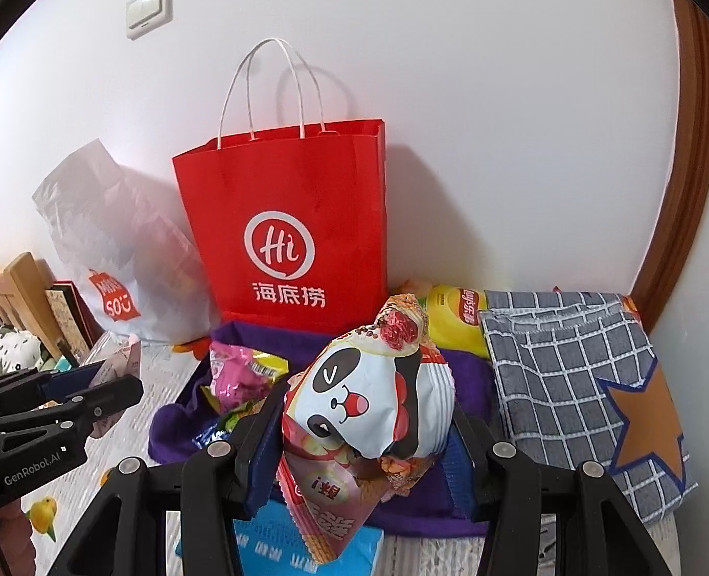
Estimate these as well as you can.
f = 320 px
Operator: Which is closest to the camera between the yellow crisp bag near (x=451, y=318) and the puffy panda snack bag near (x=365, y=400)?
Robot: The puffy panda snack bag.
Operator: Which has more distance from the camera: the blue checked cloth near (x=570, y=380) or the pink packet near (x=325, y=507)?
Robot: The blue checked cloth.
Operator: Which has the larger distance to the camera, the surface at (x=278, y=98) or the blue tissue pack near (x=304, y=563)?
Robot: The surface at (x=278, y=98).
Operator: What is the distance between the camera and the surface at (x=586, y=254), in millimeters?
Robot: About 387 mm.
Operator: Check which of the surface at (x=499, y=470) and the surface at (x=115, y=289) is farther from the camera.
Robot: The surface at (x=115, y=289).
